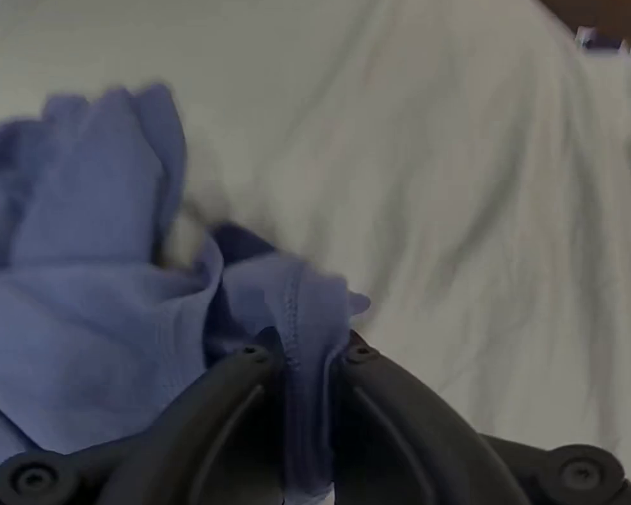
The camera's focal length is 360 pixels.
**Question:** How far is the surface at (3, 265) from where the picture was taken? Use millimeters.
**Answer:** 178 millimeters

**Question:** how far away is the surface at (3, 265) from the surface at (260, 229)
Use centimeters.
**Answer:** 17.2 centimeters

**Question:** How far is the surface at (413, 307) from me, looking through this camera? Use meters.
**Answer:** 0.171 meters

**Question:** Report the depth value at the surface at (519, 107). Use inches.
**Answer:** 8.4 inches

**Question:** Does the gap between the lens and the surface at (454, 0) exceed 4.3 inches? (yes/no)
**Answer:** Yes

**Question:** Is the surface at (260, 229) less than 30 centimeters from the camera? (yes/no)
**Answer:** Yes

